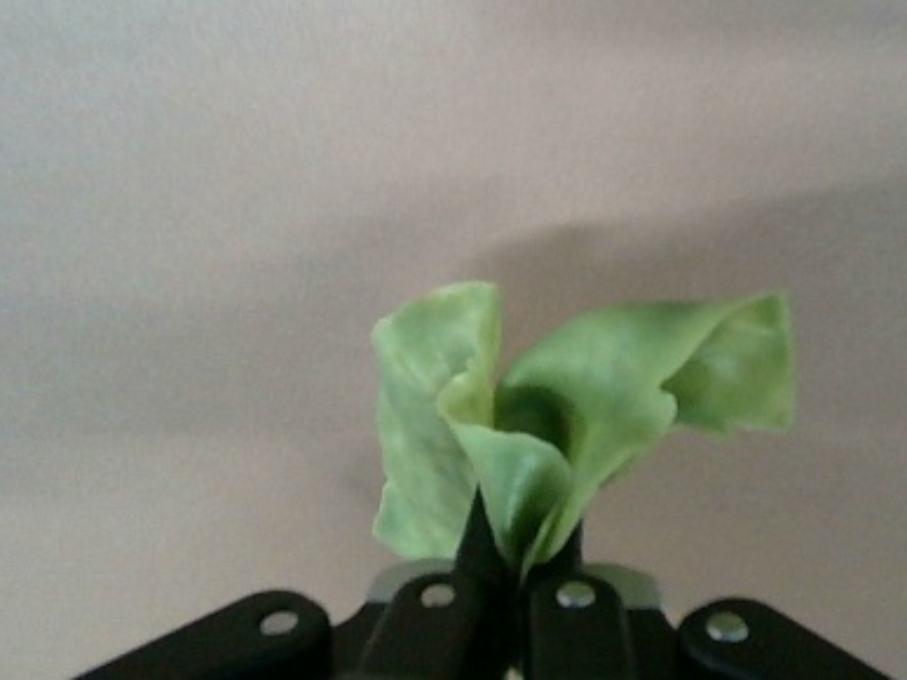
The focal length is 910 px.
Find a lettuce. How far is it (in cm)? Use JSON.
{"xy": [481, 439], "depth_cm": 13.1}
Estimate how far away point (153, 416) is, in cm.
22.1
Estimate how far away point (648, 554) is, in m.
0.236
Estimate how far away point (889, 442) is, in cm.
22.8
